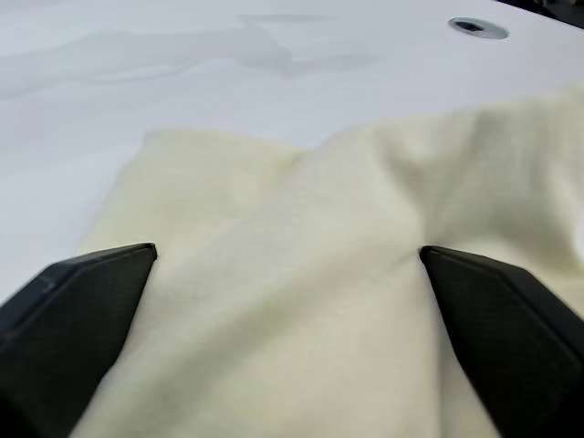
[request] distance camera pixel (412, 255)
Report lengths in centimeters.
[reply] Its depth is about 9.3 centimeters.
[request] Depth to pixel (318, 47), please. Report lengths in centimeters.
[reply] The camera is 24.7 centimeters from pixel (318, 47).
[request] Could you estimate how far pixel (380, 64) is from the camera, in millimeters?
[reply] Maybe 233 millimeters.
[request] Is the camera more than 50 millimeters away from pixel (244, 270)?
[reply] Yes.
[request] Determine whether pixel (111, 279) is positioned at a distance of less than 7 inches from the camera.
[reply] Yes.
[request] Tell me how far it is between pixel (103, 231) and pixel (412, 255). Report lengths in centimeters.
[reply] Somewhere around 11.2 centimeters.
